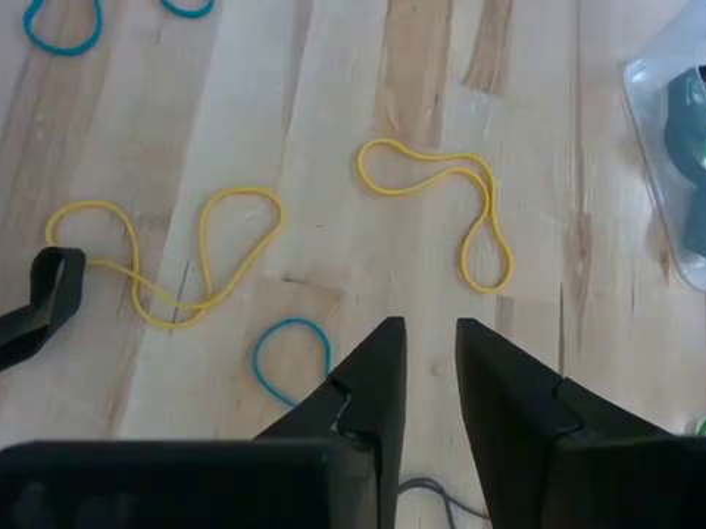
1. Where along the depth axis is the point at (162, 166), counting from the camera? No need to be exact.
24 centimeters from the camera.
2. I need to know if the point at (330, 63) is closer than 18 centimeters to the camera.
no
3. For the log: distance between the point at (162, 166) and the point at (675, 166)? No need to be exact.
They're about 33 centimeters apart.
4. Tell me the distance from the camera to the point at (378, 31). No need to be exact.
It's 29 centimeters away.
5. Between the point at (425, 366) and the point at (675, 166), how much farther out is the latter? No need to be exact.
It's 7 centimeters farther away.
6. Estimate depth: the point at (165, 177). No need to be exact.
About 24 centimeters from the camera.
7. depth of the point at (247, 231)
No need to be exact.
About 24 centimeters.
